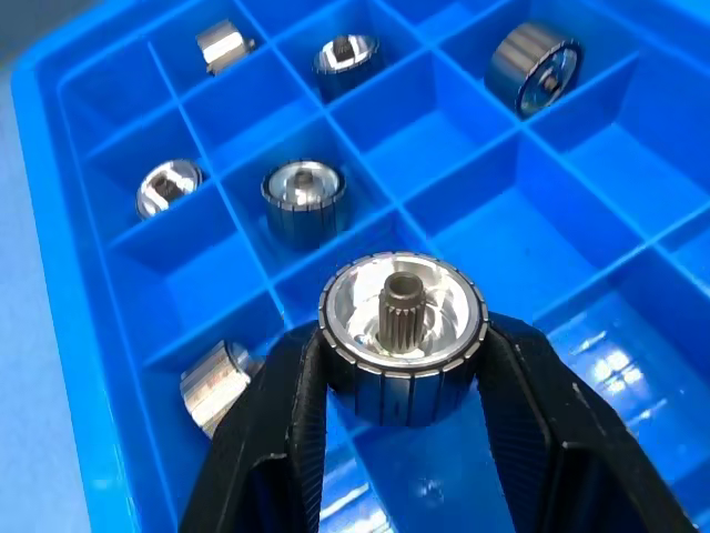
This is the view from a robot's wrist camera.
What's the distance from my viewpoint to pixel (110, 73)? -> 0.203 m
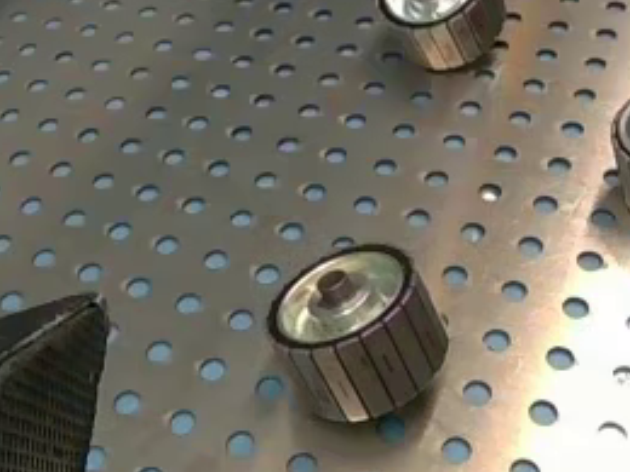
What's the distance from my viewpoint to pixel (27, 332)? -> 0.090 m
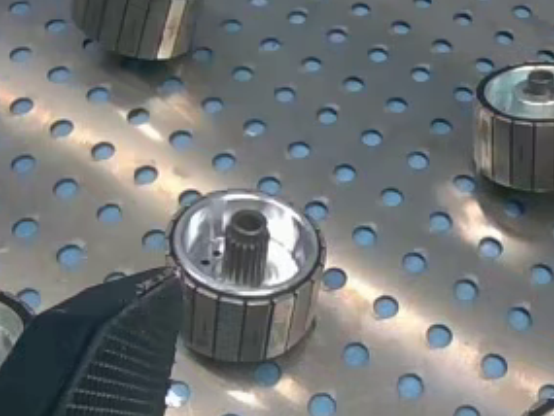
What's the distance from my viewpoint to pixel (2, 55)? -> 0.262 m
